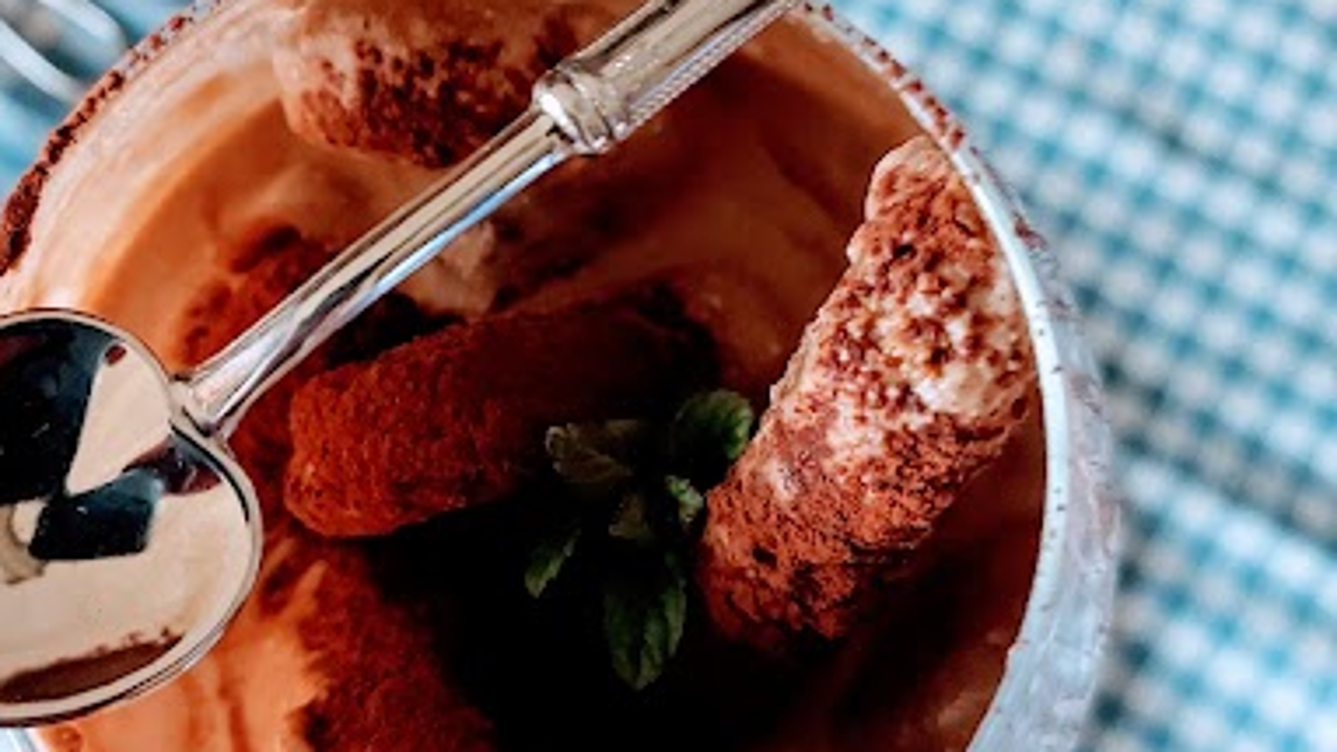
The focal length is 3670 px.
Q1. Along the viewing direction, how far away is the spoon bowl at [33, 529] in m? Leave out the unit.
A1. 0.307

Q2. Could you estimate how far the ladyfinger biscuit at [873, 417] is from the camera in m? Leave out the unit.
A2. 0.280

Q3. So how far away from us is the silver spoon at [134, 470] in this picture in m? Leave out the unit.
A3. 0.304

